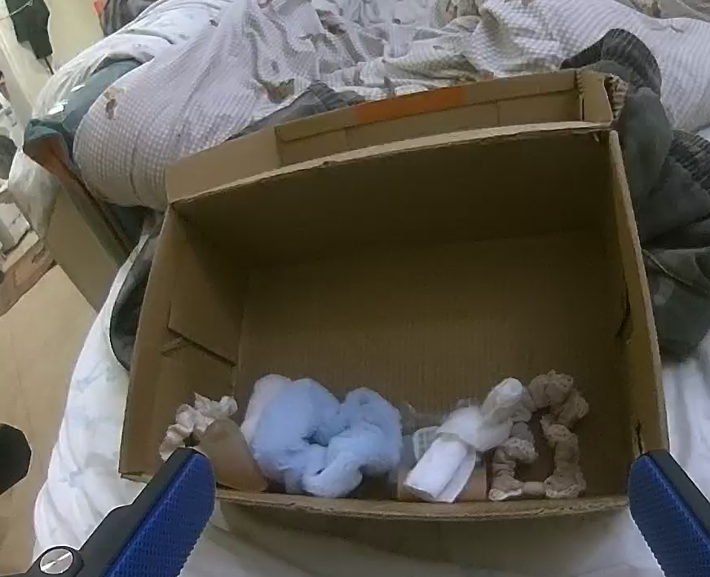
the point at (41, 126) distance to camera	53.2 cm
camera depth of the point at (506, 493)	24.1 cm
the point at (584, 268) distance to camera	30.1 cm
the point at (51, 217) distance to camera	89.1 cm
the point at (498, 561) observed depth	23.4 cm
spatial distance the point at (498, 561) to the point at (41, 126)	67.2 cm
